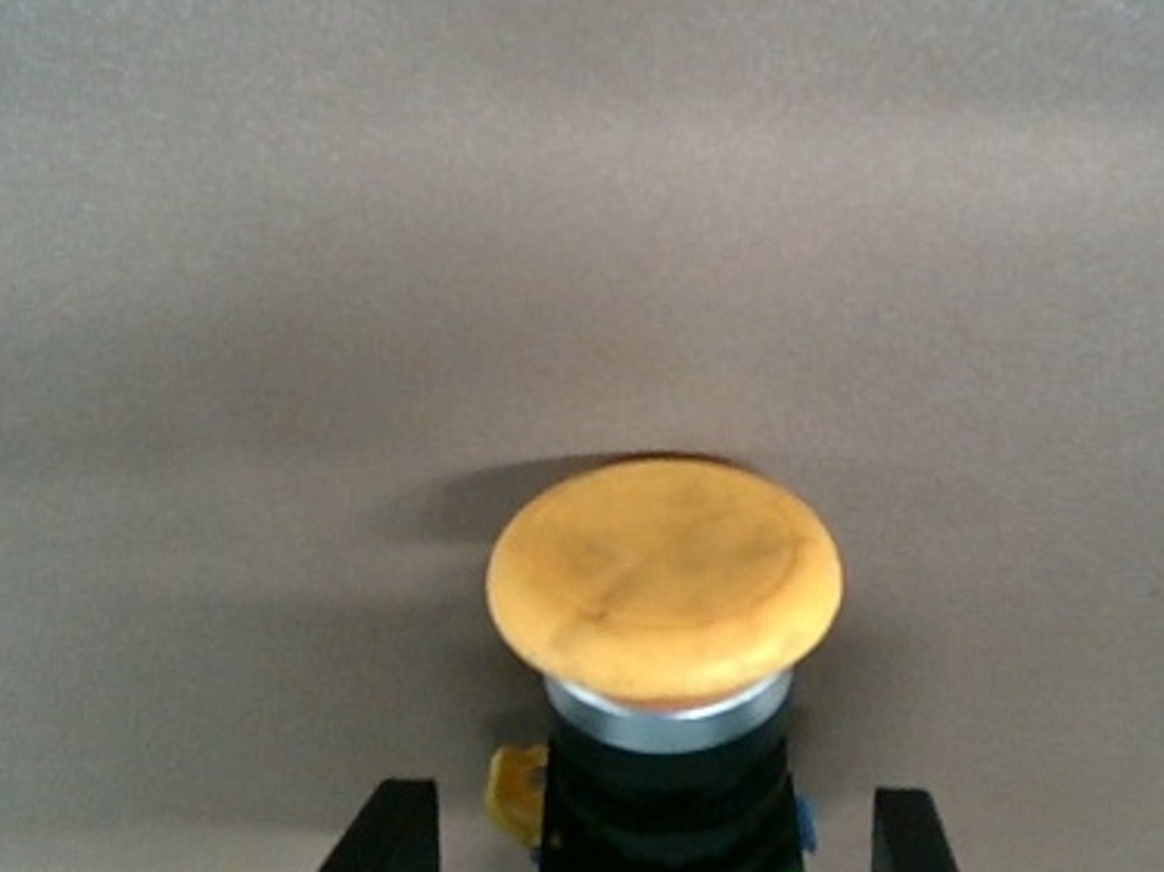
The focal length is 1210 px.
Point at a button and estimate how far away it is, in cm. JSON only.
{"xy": [667, 702], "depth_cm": 13.0}
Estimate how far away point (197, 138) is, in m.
0.126
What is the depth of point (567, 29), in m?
0.124
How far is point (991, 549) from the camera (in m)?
0.156
